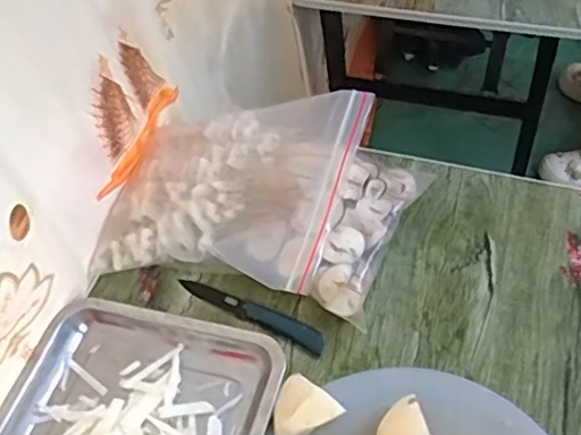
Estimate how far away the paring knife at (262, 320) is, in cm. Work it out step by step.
Edges: (178, 279), (322, 351)
True span across the view ≈ 18.0 cm
Span in the image = √((322 - 178)² + (351 - 279)²) = 161 px
Focal length ≈ 660 px
Depth = focal length × true span / span in the image = 660 × 18.0 / 161 = 73.8 cm
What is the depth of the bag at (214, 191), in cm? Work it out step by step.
Edges: (90, 272), (372, 95)
True span across the view ≈ 38.7 cm
Span in the image = √((372 - 90)² + (272 - 95)²) = 333 px
Depth = focal length × true span / span in the image = 660 × 38.7 / 333 = 76.7 cm
